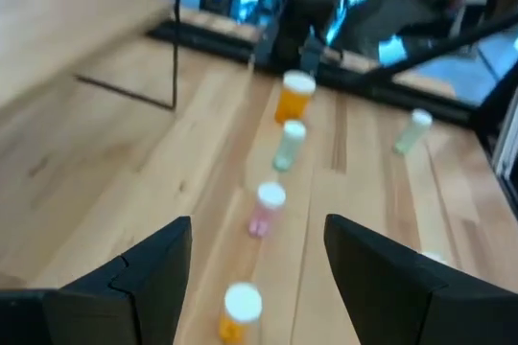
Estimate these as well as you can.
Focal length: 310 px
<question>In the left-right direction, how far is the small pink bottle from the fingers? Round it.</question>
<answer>3 centimetres to the right</answer>
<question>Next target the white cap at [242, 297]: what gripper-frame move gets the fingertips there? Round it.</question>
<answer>0 centimetres to the left, 10 centimetres down and 8 centimetres forward</answer>
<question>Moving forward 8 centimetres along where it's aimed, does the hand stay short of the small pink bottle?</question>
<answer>yes</answer>
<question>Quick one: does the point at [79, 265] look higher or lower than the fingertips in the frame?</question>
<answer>lower</answer>
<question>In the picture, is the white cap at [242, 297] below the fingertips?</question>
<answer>yes</answer>
